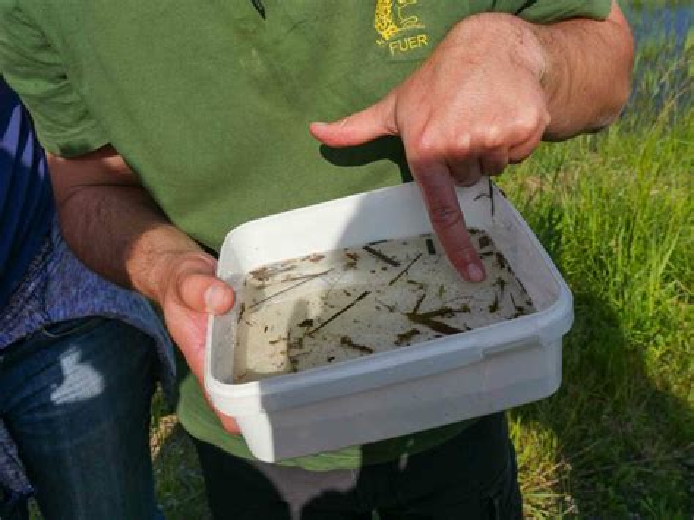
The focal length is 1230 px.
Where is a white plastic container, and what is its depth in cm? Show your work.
Position in the image: (401, 369)
Edge pixels: (205, 369), (571, 302)
Size in the image = sqrt((571 - 205)^2 + (369 - 302)^2) = 372 px
Actual size: about 26.0 cm
Distance from the camera = focal length * actual size / size in the image = 1230 * 26.0 / 372 = 86.0 cm
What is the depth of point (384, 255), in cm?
105.1
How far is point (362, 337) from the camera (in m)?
0.961
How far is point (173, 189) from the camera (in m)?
1.041
